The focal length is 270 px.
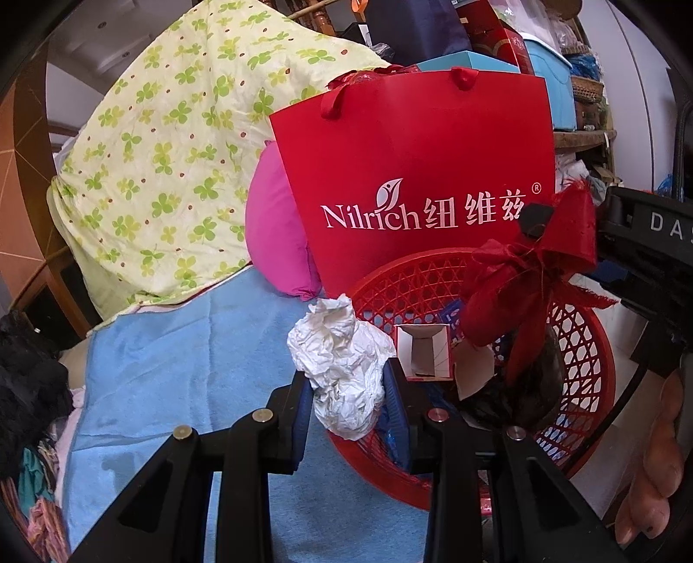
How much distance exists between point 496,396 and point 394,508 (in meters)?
0.144

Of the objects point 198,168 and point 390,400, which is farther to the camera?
point 198,168

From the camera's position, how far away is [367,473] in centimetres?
12.0

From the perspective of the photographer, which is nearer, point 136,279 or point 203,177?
point 136,279

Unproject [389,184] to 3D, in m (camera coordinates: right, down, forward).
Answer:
(0.045, -0.118, 0.259)

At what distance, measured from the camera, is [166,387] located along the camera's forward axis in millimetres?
410

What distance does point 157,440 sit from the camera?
0.303 meters

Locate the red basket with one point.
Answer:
(580, 342)

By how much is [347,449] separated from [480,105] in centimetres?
30.2

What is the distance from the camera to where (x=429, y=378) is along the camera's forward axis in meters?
0.198

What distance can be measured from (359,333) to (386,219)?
205 mm

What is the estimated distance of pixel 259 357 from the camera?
1.331 feet

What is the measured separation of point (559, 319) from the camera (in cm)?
19.1

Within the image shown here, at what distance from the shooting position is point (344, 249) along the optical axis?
0.352 m

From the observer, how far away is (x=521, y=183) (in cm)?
22.3

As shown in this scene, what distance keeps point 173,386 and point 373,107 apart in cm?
54.0

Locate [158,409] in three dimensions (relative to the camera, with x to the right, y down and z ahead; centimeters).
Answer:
(-34.3, 20.8, 36.4)

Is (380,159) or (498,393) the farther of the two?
(380,159)
